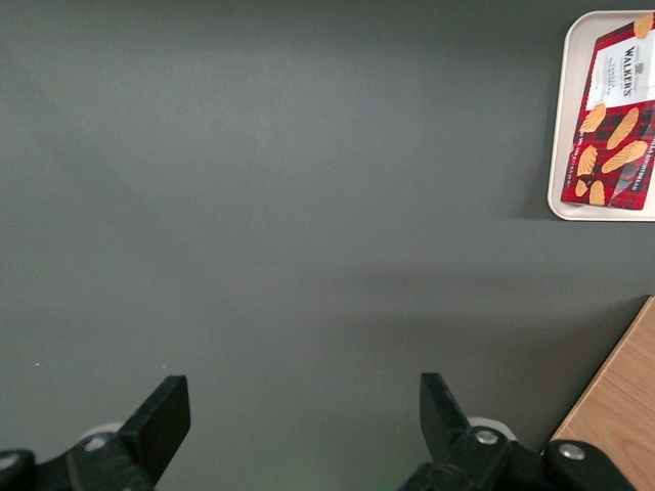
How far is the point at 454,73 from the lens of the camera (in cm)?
52.9

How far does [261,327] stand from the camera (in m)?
0.61

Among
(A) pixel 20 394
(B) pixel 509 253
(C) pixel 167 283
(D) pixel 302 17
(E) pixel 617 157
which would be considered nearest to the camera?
(E) pixel 617 157

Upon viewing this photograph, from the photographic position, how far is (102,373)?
0.65 meters

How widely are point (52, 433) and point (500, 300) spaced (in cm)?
76.9

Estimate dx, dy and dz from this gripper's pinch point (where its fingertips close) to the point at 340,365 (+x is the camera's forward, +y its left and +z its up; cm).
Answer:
(45.7, -2.7, -12.7)

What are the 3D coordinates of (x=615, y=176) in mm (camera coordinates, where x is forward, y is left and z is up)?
(458, -331, 87)

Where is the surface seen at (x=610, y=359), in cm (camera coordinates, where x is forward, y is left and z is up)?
(58.4, -41.4, -16.1)

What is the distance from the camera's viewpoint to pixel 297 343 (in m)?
0.62

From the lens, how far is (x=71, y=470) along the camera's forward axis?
0.10 m

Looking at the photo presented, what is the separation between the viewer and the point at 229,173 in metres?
0.57

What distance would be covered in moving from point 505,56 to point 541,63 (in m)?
0.05

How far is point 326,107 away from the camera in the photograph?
547 millimetres

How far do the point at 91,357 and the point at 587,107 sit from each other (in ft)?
2.69

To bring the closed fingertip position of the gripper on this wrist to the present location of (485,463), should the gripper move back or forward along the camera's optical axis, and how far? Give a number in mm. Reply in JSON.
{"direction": "back", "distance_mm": 71}

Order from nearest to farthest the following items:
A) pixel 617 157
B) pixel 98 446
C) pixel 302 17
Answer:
pixel 98 446 → pixel 617 157 → pixel 302 17

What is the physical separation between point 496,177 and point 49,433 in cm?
83.2

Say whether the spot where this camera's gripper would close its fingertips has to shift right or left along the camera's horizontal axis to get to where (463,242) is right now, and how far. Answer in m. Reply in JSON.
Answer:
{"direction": "right", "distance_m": 0.203}

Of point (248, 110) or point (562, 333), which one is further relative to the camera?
point (562, 333)

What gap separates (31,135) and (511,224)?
2.317 feet

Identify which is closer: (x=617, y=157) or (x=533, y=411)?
(x=617, y=157)

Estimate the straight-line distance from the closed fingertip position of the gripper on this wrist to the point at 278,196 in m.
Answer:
0.43

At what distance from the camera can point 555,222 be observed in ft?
1.84

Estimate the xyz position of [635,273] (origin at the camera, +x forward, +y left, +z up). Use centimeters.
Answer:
(56.8, -43.8, -3.3)

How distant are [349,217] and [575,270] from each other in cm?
33.6

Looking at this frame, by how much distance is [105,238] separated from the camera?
601 mm

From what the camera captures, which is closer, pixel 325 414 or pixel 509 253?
pixel 509 253
